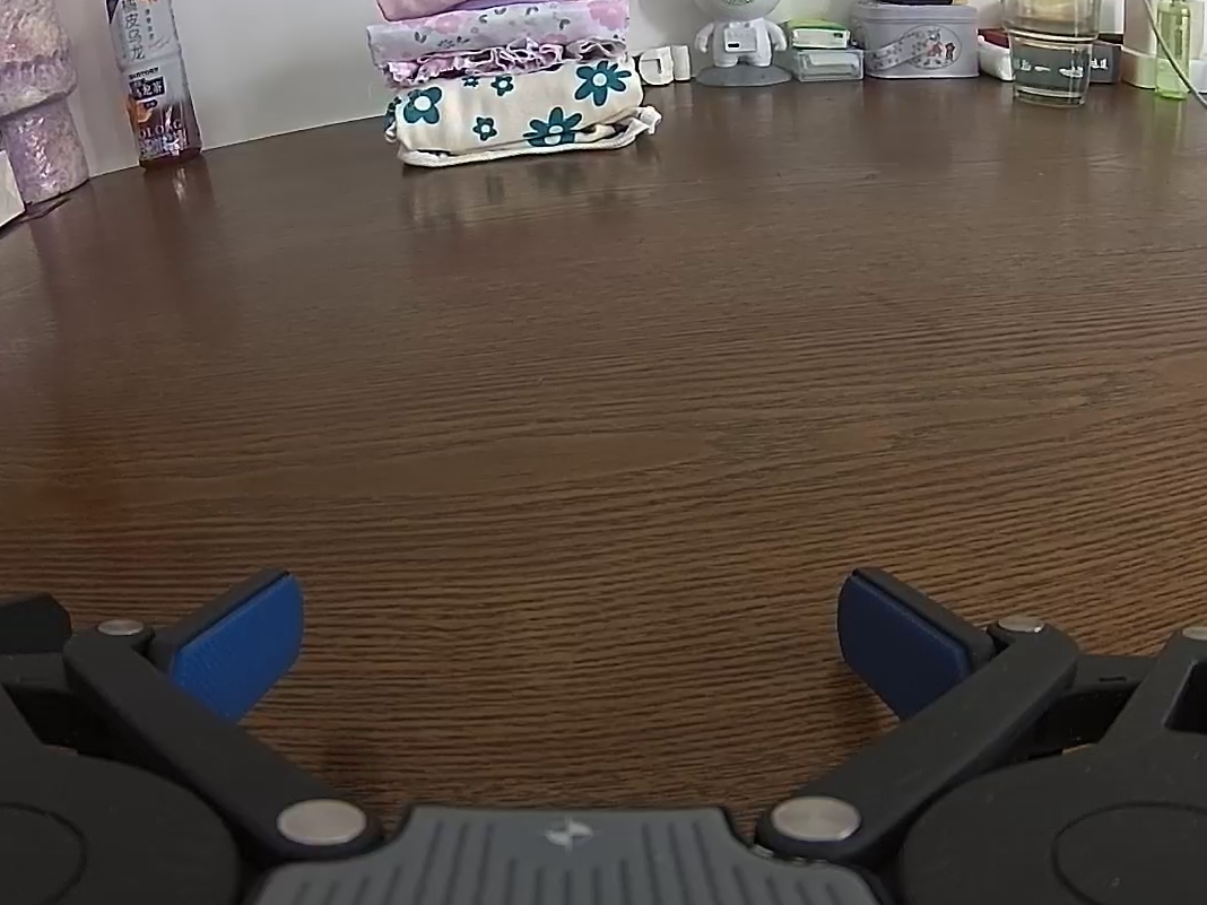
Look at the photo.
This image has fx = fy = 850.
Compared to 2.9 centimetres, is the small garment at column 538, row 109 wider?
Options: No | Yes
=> Yes
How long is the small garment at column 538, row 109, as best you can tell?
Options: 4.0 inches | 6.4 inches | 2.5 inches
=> 6.4 inches
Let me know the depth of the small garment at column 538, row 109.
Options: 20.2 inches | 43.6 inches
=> 20.2 inches
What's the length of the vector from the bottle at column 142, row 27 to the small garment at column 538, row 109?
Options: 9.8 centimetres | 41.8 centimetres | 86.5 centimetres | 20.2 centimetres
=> 41.8 centimetres
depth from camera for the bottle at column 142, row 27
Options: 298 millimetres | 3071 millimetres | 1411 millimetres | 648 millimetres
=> 648 millimetres
